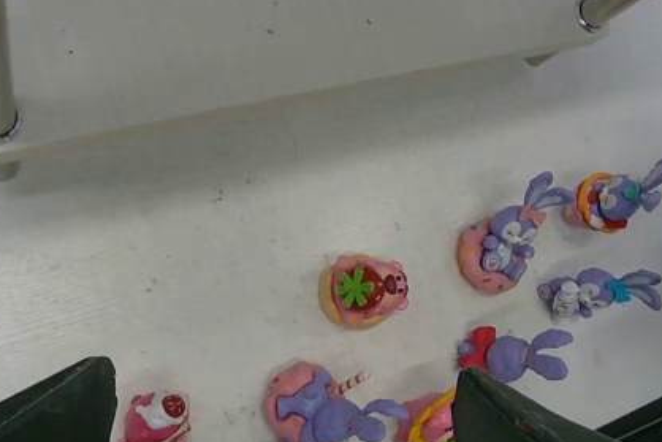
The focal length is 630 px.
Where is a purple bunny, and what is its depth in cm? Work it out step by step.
Position in the image: (515, 225)
Edge pixels: (489, 271), (551, 179)
Span in the image = √((551 - 489)² + (271 - 179)²) = 111 px
Real span ≈ 8.1 cm
Distance = focal length · real span / span in the image = 630 · 8.1 / 111 = 46.0 cm
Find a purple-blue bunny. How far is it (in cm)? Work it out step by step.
Position in the image: (596, 289)
Edge pixels: (598, 269), (602, 308)
Span in the image = √((602 - 598)² + (308 - 269)²) = 39 px
Real span ≈ 3.4 cm
Distance = focal length · real span / span in the image = 630 · 3.4 / 39 = 54.9 cm
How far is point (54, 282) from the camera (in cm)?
38.4
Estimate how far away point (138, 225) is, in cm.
40.8
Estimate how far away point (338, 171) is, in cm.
47.1
